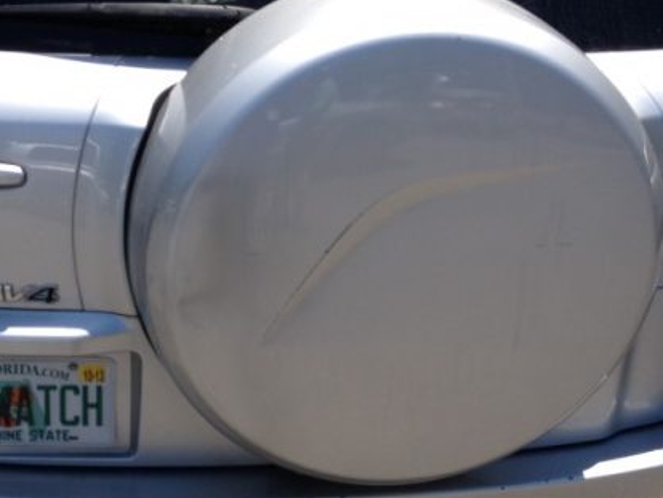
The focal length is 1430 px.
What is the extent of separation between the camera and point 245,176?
89.0 inches

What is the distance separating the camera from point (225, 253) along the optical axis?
2.28m

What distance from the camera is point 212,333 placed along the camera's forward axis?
7.67 feet

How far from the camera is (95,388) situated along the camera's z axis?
8.52 ft

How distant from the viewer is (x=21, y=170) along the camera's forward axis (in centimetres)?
250

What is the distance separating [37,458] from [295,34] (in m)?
0.94

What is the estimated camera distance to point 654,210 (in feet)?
8.05

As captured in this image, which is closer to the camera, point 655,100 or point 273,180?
point 273,180

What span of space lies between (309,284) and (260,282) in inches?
3.2

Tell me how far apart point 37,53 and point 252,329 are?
2.29 feet

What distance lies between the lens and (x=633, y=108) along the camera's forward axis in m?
2.68

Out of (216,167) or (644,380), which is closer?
(216,167)

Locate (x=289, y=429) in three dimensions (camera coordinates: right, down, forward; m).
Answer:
(-0.07, 0.31, 2.42)

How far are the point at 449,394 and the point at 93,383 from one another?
2.15 feet

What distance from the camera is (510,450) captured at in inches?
101

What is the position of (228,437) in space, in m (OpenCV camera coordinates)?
(-0.18, 0.34, 2.54)

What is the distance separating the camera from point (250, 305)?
7.57 feet

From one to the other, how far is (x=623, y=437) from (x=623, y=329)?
44 centimetres

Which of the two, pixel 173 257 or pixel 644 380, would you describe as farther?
pixel 644 380

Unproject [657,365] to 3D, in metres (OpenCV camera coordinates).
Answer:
(0.65, 0.23, 2.88)

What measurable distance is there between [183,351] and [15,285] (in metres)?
0.38
